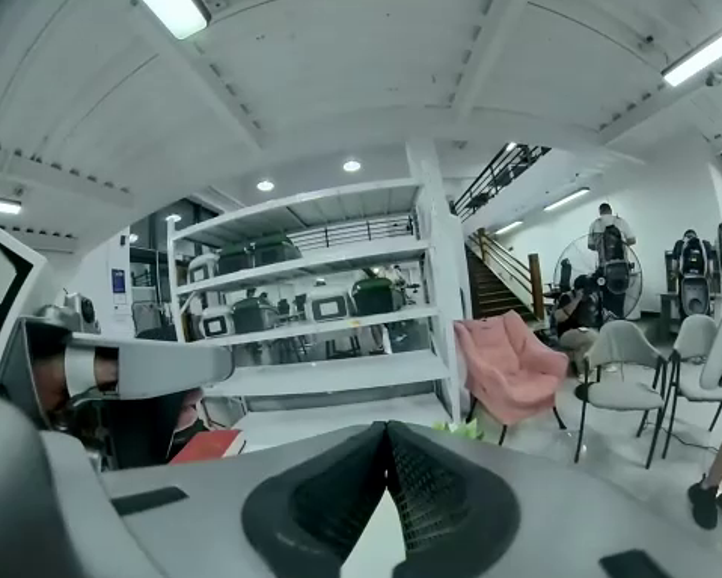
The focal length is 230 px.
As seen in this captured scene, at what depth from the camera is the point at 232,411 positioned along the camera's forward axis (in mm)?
2060

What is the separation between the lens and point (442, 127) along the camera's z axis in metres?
1.98

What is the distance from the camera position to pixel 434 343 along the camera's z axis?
1850 mm

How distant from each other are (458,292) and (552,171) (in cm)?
360.5

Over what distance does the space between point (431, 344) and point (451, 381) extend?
1.863 ft

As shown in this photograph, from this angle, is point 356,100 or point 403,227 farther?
point 403,227

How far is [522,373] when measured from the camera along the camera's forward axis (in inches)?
54.57

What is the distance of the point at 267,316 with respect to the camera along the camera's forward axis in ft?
5.51

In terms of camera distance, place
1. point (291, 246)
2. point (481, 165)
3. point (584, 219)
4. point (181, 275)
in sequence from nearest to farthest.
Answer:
point (291, 246) < point (584, 219) < point (181, 275) < point (481, 165)

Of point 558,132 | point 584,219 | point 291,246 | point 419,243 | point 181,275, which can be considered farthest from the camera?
point 181,275

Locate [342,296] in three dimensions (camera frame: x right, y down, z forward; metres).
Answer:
(-0.126, 0.051, 1.572)

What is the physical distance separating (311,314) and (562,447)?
6.499 feet

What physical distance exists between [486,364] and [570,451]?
34.02 inches

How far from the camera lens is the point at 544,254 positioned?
14.497 ft

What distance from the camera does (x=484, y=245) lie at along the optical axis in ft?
18.82

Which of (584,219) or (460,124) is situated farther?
(584,219)

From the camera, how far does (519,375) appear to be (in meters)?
1.39

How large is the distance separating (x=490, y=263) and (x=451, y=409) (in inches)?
202.17

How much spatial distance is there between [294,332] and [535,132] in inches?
125.66

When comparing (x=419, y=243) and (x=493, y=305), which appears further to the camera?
(x=493, y=305)

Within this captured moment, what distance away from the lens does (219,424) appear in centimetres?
203.4

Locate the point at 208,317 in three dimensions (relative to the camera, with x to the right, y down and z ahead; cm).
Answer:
(-124.0, 20.9, 168.7)

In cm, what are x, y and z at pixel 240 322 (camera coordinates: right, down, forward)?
(-92.7, 23.9, 164.9)
